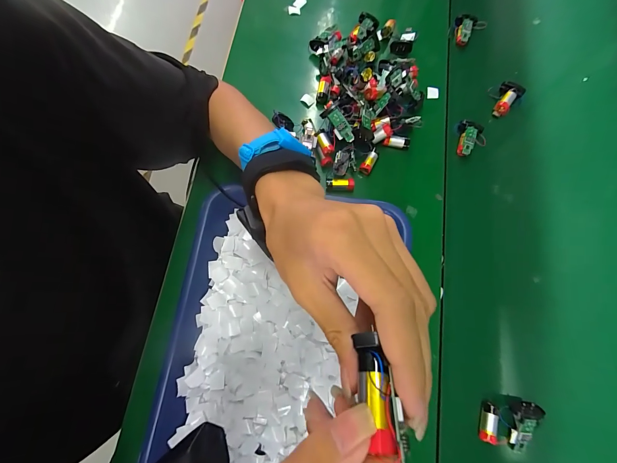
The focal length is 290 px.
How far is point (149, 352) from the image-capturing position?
357 mm

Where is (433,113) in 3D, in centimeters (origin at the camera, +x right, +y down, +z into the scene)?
(17.3, -16.3, 40.3)

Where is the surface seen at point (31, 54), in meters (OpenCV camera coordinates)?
(-0.178, -0.114, 0.187)

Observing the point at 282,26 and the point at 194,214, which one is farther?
the point at 282,26

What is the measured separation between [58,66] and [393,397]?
28.4 cm

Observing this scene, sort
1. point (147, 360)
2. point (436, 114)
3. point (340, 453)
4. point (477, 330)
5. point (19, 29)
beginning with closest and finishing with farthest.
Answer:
point (340, 453) < point (19, 29) < point (147, 360) < point (436, 114) < point (477, 330)

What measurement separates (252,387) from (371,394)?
0.800 ft

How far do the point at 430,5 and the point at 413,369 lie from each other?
0.598 m

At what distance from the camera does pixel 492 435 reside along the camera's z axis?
1.004 ft

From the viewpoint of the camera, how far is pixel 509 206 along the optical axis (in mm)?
510

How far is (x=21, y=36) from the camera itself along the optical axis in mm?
180

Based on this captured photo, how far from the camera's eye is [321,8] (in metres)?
0.479

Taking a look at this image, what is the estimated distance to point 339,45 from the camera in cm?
42.1

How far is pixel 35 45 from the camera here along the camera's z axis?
0.608 ft

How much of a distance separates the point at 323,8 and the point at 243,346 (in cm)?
52.8

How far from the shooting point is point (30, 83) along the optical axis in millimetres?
197

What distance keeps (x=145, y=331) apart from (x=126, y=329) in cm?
2.2

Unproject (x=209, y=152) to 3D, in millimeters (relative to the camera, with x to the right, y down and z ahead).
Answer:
(-120, -96, 353)

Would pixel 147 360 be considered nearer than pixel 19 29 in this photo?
No

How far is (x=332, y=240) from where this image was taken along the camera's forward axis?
13.0 centimetres

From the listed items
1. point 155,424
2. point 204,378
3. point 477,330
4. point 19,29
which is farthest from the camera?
point 477,330

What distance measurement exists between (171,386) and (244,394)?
0.076 meters
